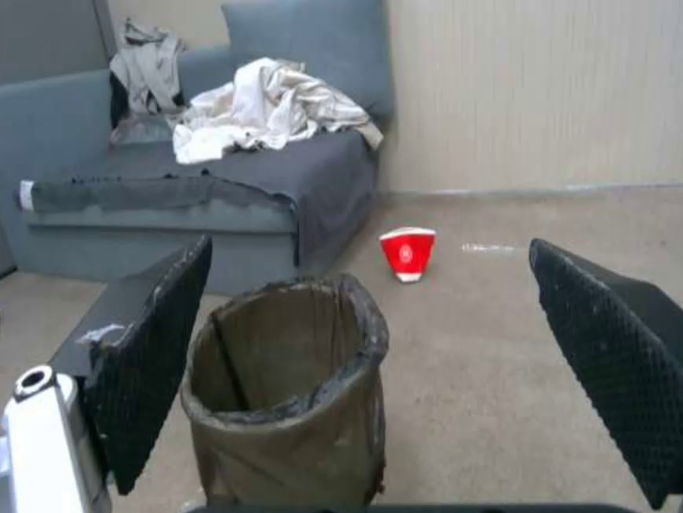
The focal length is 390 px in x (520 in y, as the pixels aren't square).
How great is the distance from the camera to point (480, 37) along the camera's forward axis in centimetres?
137.3

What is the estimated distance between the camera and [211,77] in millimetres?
1614

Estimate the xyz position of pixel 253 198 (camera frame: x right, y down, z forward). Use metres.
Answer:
(-0.226, -0.111, 0.986)

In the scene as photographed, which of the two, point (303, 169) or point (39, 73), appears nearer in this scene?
point (303, 169)

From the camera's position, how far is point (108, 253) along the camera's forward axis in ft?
4.322

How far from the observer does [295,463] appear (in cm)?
38.7

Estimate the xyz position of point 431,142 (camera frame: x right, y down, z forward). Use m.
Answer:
(0.353, -0.337, 1.536)

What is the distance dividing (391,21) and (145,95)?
3.680ft

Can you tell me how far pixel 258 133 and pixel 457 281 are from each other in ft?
2.324

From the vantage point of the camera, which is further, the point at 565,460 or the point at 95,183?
the point at 95,183

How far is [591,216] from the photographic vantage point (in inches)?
48.95

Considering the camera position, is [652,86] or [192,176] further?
[652,86]

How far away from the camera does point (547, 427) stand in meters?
0.653

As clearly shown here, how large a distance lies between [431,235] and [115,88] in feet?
5.181

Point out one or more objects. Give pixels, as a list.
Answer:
- trash can [296,388]

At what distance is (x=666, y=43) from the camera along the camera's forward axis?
1.221 m

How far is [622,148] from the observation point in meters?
1.336

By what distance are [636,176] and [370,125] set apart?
0.914 m
